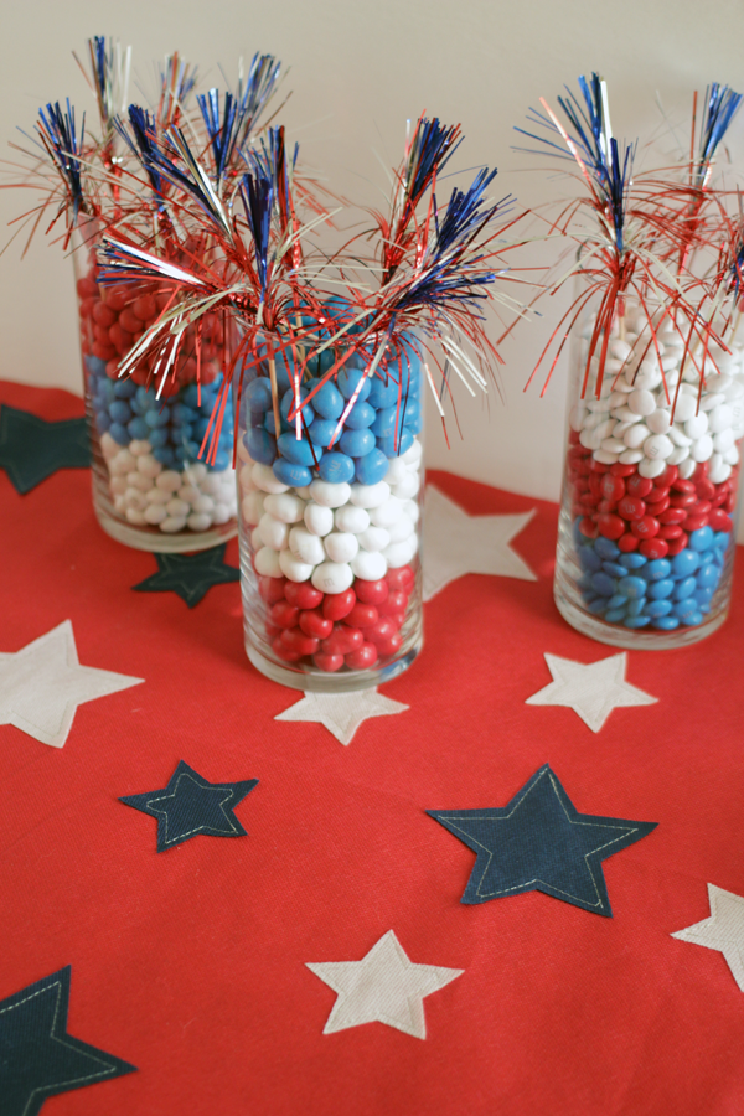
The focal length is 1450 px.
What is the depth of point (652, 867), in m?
0.586
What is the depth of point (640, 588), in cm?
69.1
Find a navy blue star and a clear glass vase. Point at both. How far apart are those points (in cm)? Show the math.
Navy blue star: at (541, 846), depth ~ 59.4 cm
Clear glass vase: at (332, 522), depth ~ 63.9 cm
Difference across the image ~ 15.9 cm
Depth difference = 63.9 - 59.4 = 4.5 cm
Straight-line distance = sqrt(difference across the image**2 + depth difference**2) = sqrt(15.9**2 + 4.5**2) = 16.5 cm
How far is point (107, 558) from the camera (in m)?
0.791
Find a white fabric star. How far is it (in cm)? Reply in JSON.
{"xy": [382, 988], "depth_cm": 54.0}
